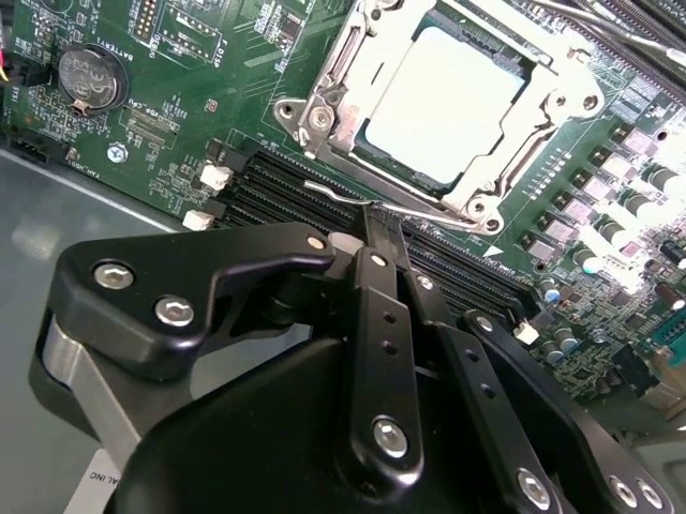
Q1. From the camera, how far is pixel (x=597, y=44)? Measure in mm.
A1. 140

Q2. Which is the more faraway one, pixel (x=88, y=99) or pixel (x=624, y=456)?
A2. pixel (x=88, y=99)

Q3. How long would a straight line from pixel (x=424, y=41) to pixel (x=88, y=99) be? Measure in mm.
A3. 119

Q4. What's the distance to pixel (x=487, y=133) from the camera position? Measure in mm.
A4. 150

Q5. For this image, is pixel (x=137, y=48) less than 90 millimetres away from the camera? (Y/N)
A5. N

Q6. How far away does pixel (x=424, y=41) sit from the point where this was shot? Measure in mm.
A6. 135

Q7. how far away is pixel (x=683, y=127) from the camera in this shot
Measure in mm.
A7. 153

